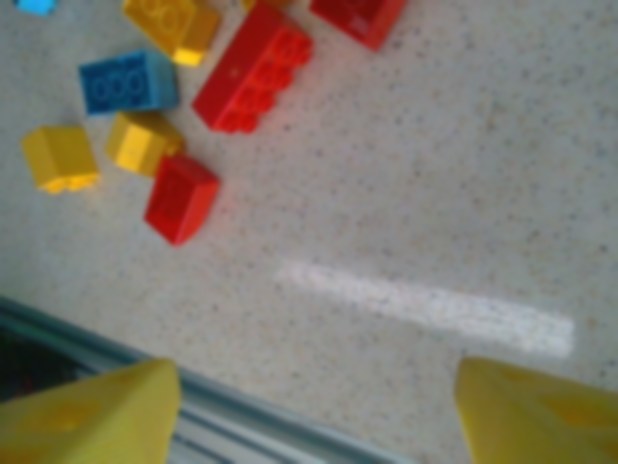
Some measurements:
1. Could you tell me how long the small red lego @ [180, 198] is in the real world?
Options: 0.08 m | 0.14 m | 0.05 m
0.05 m
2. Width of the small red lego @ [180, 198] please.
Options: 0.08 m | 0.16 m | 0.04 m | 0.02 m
0.04 m
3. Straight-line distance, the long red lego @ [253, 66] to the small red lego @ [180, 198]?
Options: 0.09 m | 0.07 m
0.09 m
